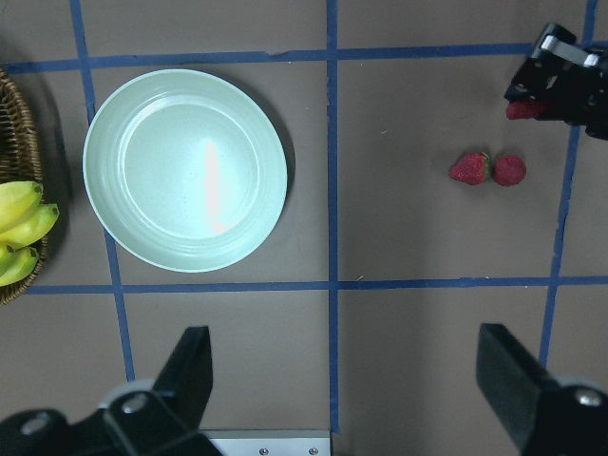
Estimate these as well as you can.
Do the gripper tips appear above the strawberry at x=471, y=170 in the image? No.
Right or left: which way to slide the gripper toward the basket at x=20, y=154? Left.
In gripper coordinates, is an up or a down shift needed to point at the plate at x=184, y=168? In the gripper's own frame, pointing straight at the plate at x=184, y=168 requires the gripper to move up.
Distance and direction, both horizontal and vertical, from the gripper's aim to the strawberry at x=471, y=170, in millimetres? Slide 135 mm to the right and 36 mm up.
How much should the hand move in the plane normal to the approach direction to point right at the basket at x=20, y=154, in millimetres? To center the basket at x=20, y=154 on the tool axis, the gripper moves 308 mm to the left and 51 mm up.
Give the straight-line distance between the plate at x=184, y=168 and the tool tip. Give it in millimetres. My estimate: 337 mm.
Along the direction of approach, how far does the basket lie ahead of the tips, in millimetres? 293 mm forward.
